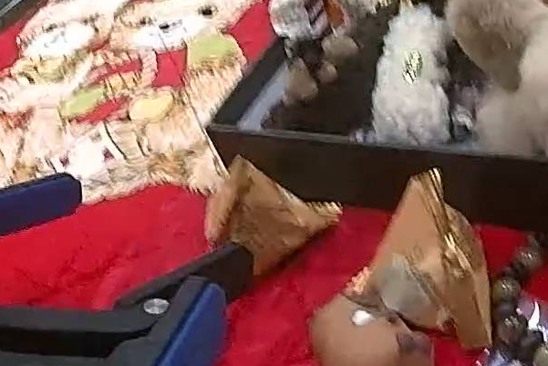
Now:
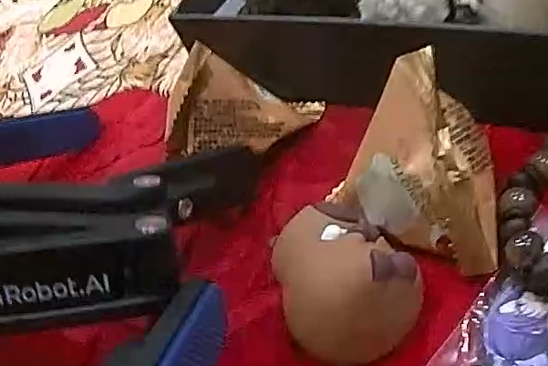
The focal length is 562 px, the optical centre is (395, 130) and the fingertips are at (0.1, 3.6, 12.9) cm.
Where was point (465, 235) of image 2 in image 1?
[466, 318]
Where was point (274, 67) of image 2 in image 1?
[301, 176]
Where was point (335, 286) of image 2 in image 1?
[366, 358]
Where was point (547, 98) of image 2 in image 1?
[530, 203]
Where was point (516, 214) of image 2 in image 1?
[505, 300]
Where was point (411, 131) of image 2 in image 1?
[424, 237]
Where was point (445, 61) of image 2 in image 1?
[449, 180]
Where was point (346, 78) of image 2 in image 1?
[367, 190]
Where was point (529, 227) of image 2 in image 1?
[515, 310]
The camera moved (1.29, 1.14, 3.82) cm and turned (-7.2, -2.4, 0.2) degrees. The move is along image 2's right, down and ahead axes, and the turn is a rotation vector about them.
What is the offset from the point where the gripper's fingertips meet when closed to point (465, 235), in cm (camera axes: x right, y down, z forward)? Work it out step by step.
Match in image 1: (466, 318)
Lens distortion: too large to triangulate
Depth by eye ~ 14.0 cm
Right of the camera = (x - centre x) * depth / focal length = (465 - 395) * 14.0 / 562 = 1.7 cm
Down from the camera = (y - centre y) * depth / focal length = (235 - 130) * 14.0 / 562 = 2.6 cm
From the fingertips = (right, down, depth) - fingertips = (1.7, 2.6, 14.0) - (0.1, 3.6, 12.9) = (1.6, -1.0, 1.1) cm
Would closing now pinch that exact spot? maybe
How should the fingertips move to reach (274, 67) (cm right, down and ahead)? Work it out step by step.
Match in image 1: (301, 176)
Lens distortion: small
Without the rotation = (301, 176) rotated by (7.2, 2.4, -0.2) degrees = (325, 105)
Disparity in x = 325 - 274 = 51 px
Pixels from centre = 325 - 395 = -70 px
Depth = (focal length * move right - pixels from centre * move ahead) / disparity = (562 * 1.29 - (-70) * 3.82) / 51 = (724.98 - (-267.4)) / 51 = 992.38 / 51 = 19.5 cm
Right of the camera = (x - centre x) * depth / focal length = (274 - 395) * 19.5 / 562 = -4.2 cm
Down from the camera = (y - centre y) * depth / focal length = (67 - 130) * 19.5 / 562 = -2.2 cm
From the fingertips = (right, down, depth) - fingertips = (-4.2, -2.2, 19.5) - (0.1, 3.6, 12.9) = (-4.3, -5.8, 6.6) cm
Would closing now pinch that exact spot? no
